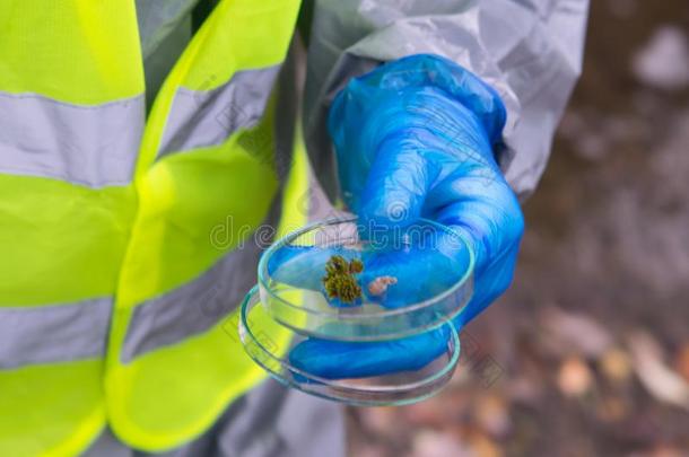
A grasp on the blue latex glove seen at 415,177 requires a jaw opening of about 86 mm.
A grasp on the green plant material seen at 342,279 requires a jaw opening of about 18 mm.
